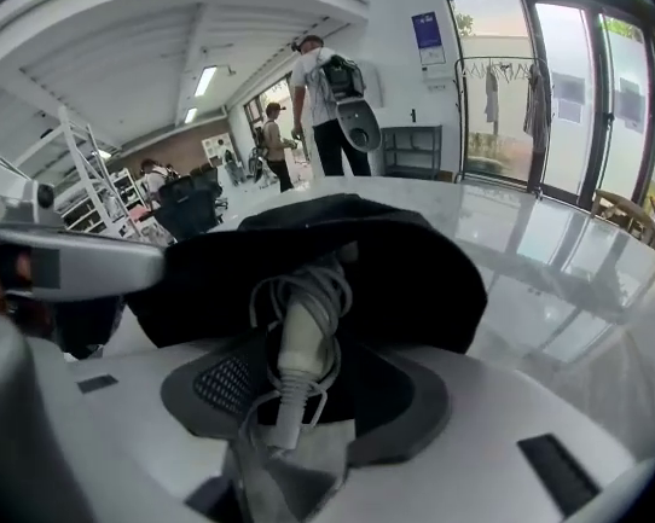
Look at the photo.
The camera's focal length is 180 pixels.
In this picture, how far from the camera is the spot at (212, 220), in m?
1.438 metres
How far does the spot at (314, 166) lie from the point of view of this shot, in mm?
2990 millimetres
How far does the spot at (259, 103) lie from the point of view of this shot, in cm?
346.9 centimetres
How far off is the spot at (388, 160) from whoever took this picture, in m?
2.333 metres
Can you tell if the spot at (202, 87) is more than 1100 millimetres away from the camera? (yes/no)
Yes
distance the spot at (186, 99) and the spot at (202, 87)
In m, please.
1.168 metres
